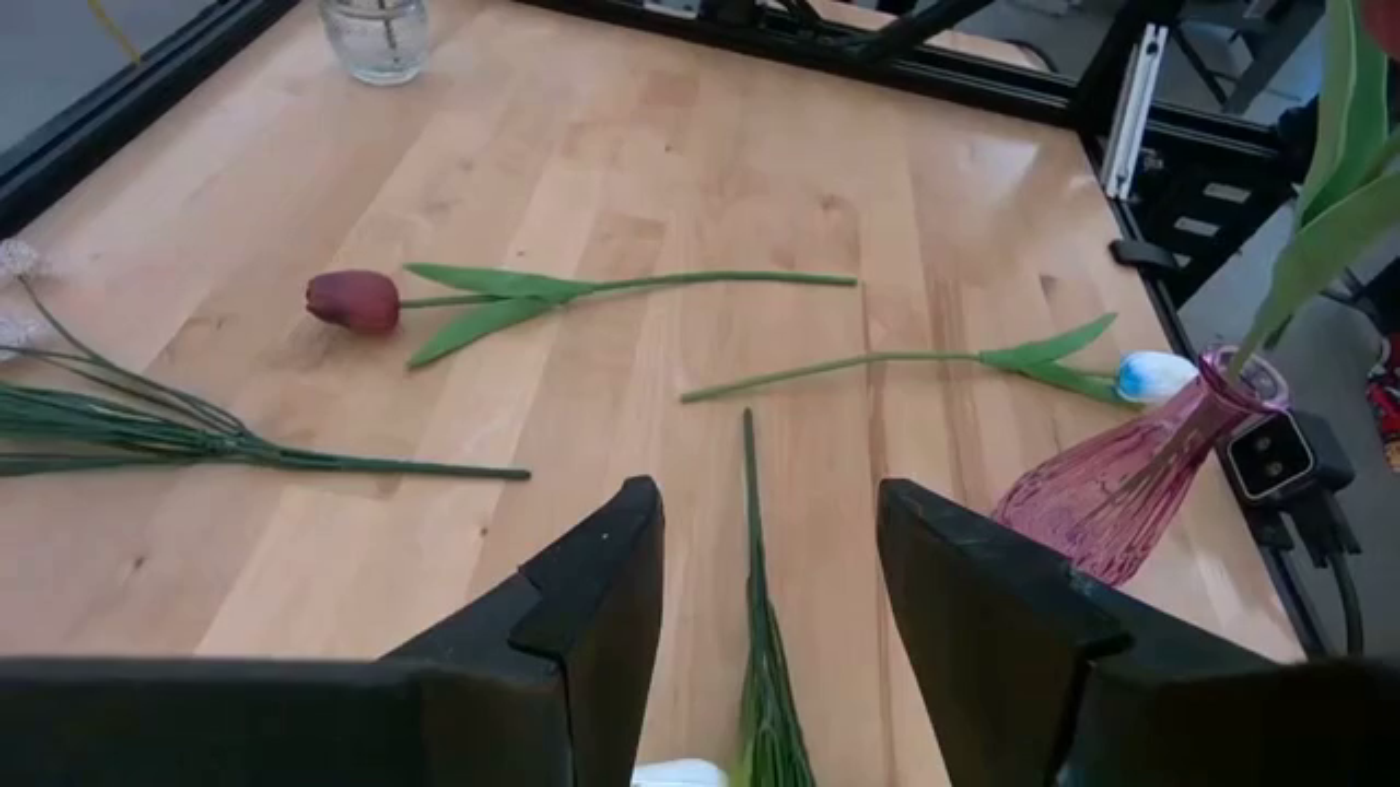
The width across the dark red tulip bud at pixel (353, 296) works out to 3.0 cm.
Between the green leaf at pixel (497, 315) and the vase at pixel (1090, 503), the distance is 32.2 cm.
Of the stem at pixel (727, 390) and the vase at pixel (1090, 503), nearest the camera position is the vase.
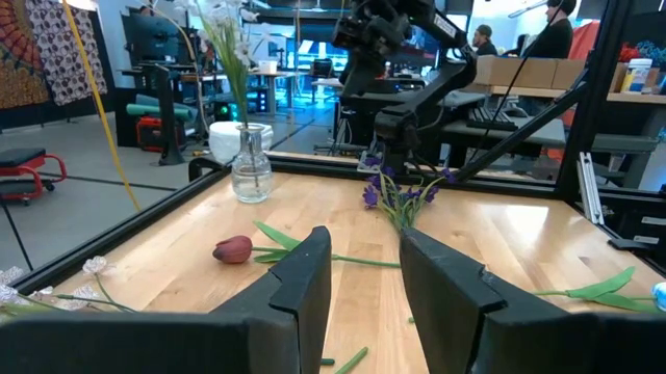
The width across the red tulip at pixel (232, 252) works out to 4.3 cm.
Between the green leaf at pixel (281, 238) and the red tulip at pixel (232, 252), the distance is 8.2 cm.
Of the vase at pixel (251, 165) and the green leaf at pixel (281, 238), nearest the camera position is the green leaf.
